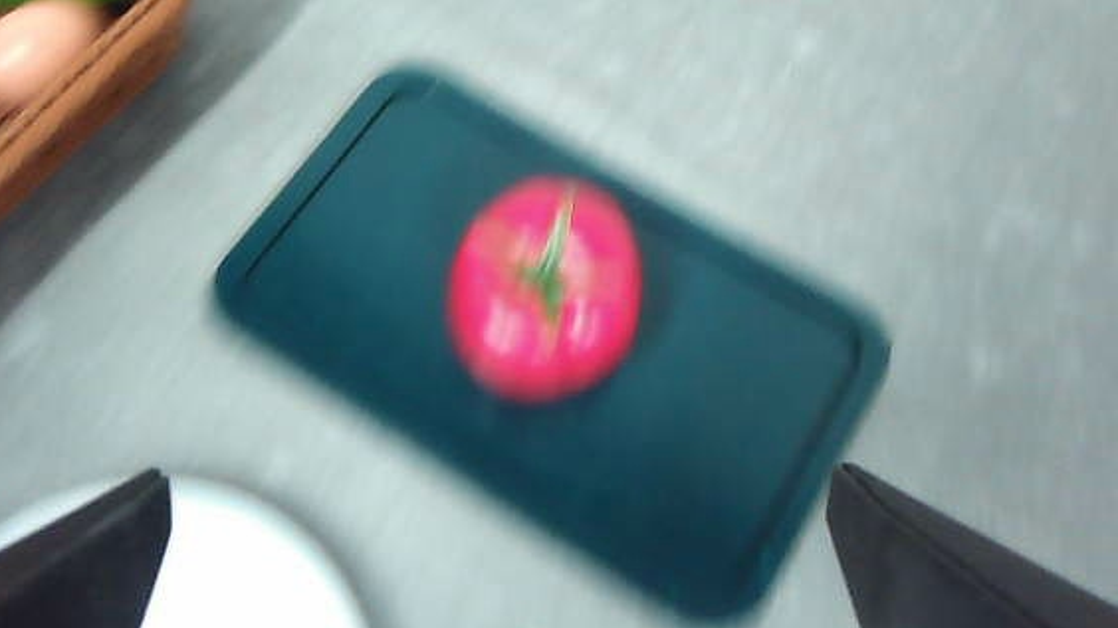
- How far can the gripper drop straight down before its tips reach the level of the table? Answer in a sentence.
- The drop is 0.251 m.
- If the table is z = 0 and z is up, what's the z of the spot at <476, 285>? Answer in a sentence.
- It's 0.061 m up.
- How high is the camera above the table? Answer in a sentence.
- It's 0.376 m up.
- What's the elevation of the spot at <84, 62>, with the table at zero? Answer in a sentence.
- It's 0.063 m up.
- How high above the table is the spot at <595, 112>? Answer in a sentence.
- Its height is 0.000 m.
